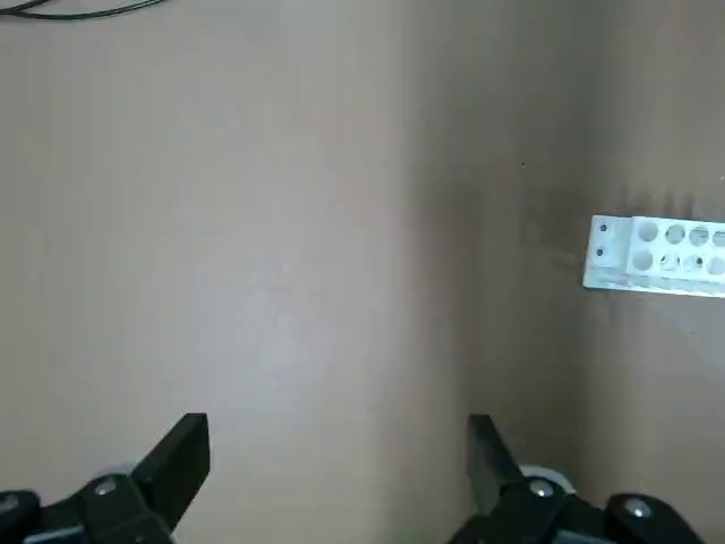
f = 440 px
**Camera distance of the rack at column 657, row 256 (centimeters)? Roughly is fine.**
51

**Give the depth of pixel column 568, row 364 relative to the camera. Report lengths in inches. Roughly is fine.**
25

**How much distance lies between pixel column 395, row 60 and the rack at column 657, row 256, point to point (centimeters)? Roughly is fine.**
40

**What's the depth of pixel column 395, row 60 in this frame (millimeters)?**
561

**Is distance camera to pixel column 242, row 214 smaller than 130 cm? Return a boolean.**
true

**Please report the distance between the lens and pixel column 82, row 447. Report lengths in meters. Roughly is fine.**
0.64

